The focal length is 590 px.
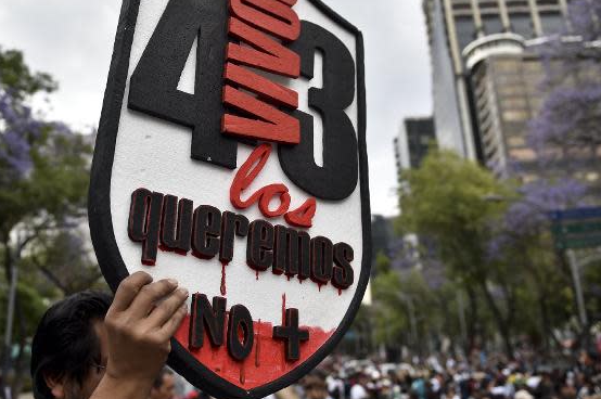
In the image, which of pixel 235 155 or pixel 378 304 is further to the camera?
pixel 378 304

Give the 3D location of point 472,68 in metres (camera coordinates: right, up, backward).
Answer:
(22.90, 17.49, -79.55)

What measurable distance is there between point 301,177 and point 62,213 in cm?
1725

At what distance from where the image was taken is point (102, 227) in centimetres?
118

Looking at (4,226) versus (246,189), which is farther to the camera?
(4,226)

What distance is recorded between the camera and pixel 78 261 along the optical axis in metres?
25.4

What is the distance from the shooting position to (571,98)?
13849 mm

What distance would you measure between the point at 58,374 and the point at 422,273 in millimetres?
40727

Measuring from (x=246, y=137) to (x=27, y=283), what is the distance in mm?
38844

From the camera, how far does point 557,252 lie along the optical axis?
24219 mm

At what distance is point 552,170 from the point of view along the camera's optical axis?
21.4 meters

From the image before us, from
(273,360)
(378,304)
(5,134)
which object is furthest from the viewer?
(378,304)

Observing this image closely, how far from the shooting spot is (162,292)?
106 cm

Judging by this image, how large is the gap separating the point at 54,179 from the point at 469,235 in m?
18.4

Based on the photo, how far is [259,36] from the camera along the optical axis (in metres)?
1.68

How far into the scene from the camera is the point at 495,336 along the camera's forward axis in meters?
59.3

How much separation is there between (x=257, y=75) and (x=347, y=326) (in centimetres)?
73

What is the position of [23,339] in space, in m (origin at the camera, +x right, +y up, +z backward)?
(-9.95, -5.04, -20.98)

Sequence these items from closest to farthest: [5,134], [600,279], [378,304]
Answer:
1. [5,134]
2. [600,279]
3. [378,304]

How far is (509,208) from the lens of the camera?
25.5 metres

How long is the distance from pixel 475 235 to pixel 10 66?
20425 mm

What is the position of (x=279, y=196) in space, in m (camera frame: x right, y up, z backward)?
(-0.06, 0.01, -1.57)
